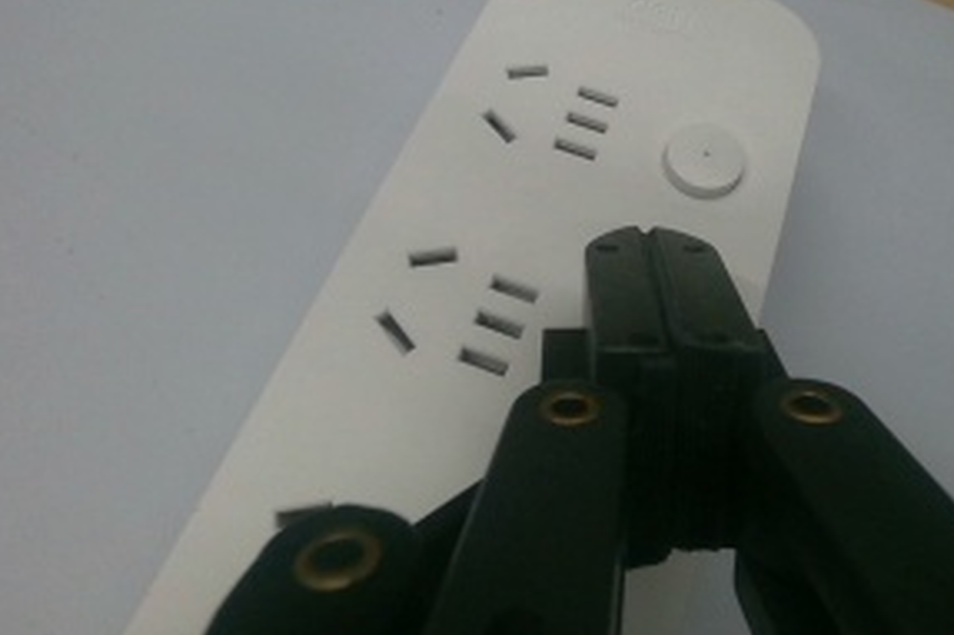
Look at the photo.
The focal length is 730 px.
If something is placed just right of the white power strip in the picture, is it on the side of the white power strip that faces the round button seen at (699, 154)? yes
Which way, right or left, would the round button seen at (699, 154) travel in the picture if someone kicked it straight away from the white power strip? right
